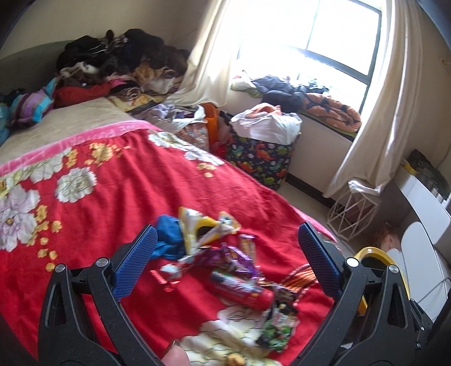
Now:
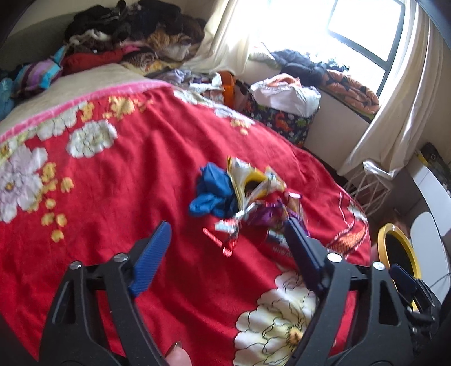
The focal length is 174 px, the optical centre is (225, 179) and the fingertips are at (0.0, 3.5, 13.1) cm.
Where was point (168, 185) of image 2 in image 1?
[131, 232]
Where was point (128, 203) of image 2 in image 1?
[102, 246]
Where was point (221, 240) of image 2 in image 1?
[166, 279]
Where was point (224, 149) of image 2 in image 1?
[184, 196]
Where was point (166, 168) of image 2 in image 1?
[131, 216]
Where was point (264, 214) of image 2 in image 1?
[211, 256]
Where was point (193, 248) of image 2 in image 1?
[147, 283]
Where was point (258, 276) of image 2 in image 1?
[199, 308]
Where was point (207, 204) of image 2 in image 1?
[158, 250]
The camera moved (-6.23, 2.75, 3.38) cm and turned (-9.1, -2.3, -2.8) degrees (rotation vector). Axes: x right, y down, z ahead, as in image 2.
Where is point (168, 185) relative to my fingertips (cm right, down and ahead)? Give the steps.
Same point in image 1: (131, 232)
Lens distortion: too large to triangulate
Depth by eye: about 19.9 cm
Right of the camera: about -6.7 cm
Down from the camera: about 0.8 cm
Offset = (right, down, depth) - fingertips = (-6.7, 0.8, 19.9) - (0.0, 3.5, 13.1) = (-6.7, -2.7, 6.8) cm
Between the fingers? no
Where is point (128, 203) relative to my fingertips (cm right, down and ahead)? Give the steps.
Same point in image 1: (102, 246)
Lens distortion: too large to triangulate
Depth by eye: about 17.1 cm
Right of the camera: about -10.7 cm
Down from the camera: about 2.8 cm
Offset = (right, down, depth) - fingertips = (-10.7, 2.8, 17.1) - (0.0, 3.5, 13.1) = (-10.7, -0.7, 4.0) cm
Between the fingers? no
